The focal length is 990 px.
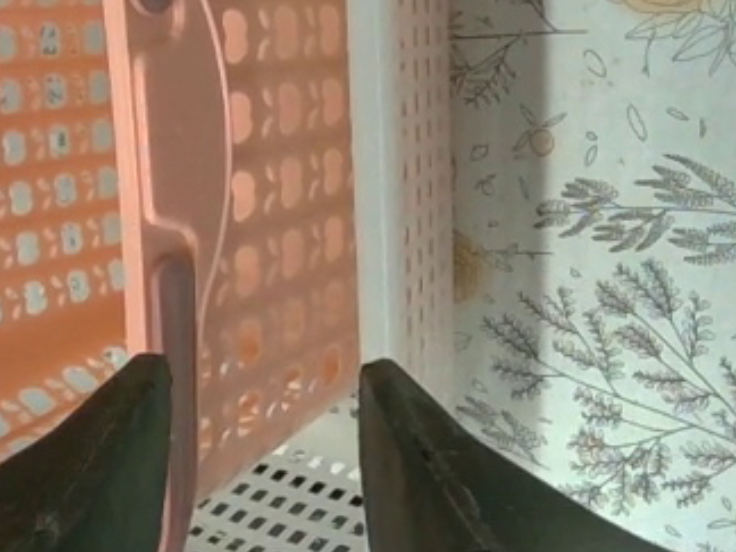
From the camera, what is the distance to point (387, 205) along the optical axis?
0.27 metres

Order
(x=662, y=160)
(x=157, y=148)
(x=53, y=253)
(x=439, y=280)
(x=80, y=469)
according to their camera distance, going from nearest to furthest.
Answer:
(x=80, y=469) → (x=157, y=148) → (x=662, y=160) → (x=439, y=280) → (x=53, y=253)

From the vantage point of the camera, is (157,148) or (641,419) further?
(641,419)

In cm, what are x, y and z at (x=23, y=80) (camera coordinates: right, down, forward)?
(-14.6, -8.3, 40.2)

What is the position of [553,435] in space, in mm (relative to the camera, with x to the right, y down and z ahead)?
(69, 60, 385)

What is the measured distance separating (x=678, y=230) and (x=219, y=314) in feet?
0.53

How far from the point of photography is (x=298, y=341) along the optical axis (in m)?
0.30

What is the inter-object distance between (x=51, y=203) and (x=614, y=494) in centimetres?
26.0

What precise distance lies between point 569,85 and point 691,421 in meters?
0.12

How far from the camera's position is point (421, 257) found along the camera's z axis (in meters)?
0.33

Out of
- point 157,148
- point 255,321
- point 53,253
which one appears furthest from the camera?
point 53,253

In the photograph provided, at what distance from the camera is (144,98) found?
0.22 m

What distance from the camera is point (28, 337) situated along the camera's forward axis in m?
0.42

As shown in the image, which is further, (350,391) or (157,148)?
(350,391)

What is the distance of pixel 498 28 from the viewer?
0.36 m

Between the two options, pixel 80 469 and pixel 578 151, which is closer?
pixel 80 469

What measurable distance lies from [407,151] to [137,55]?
4.41 inches

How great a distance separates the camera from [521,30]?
0.35 metres

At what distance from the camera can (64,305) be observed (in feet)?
1.41

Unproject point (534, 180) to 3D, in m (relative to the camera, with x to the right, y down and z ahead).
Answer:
(0.059, -0.035, 0.364)

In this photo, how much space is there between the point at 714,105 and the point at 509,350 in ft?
0.39

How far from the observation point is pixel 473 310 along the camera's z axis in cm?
39.2
